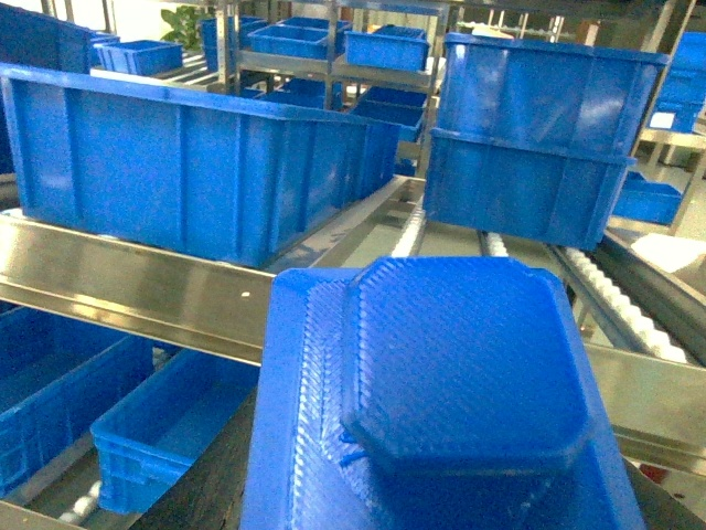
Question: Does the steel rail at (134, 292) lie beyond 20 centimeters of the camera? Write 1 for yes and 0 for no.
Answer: 1

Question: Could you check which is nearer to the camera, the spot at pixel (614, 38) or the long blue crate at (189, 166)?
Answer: The long blue crate at (189, 166)

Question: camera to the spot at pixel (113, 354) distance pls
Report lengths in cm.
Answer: 95.4 centimeters

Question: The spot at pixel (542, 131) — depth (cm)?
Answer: 77.5 centimeters

